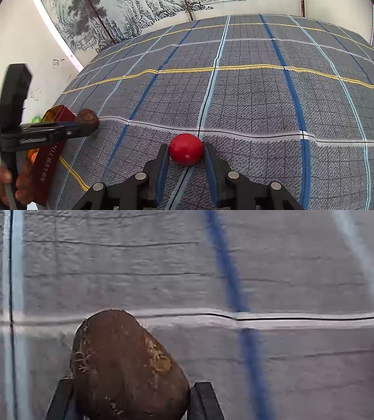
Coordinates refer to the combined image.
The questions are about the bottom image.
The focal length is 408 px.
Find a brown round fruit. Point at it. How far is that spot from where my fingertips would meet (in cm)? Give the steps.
Where the fingertips would meet: at (133, 393), depth ≈ 13.1 cm
Brown round fruit: at (130, 385), depth ≈ 10.2 cm
Forward = object depth − fingertip depth = 10.2 − 13.1 = -2.9 cm
Right of the fingertips ≈ -0.1 cm
Down from the fingertips ≈ -1.0 cm
Straight-line distance = √(forward² + right² + down²) = √((-2.9)² + (-0.1)² + (-1.0)²) = 3.1 cm
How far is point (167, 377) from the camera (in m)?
0.106
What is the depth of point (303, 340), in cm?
18.1
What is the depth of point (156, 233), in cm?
19.2
